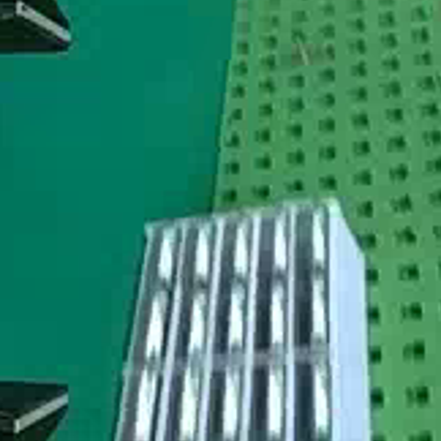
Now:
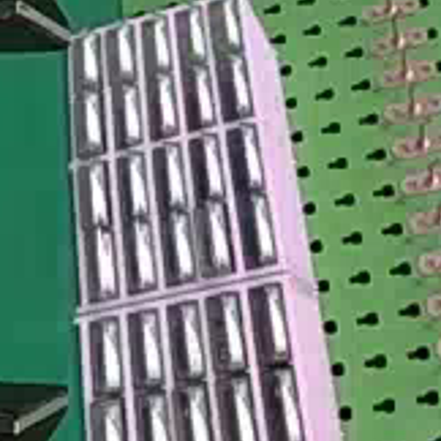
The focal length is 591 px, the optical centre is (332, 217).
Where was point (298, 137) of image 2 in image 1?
[376, 354]
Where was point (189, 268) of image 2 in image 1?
out of view
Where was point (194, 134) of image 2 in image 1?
[260, 358]
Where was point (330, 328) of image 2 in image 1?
out of view
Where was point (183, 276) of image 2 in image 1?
out of view
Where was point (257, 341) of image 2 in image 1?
out of view
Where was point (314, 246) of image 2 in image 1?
out of view
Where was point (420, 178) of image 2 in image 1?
out of view
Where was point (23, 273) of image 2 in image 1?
out of view
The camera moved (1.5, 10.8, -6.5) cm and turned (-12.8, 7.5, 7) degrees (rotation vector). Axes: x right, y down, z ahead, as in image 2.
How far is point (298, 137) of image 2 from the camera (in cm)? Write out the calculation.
Match in image 1: (376, 354)
Lens distortion: small
Corrected for the turn = (376, 354) rotated by (12.8, -7.5, -7) degrees = (306, 218)
Disparity in y = 218 - 137 = 81 px
Pixels from centre = 218 - 217 = 1 px
Depth = (focal length * move down - pixels from centre * move ahead) / disparity = (591 * 10.8 - 1 * (-6.5)) / 81 = (6382.8 - (-6.5)) / 81 = 6389.3 / 81 = 78.9 cm
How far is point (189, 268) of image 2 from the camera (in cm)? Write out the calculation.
Match in image 1: out of view, so can't triangulate
Depth by eye ~ 58.1 cm
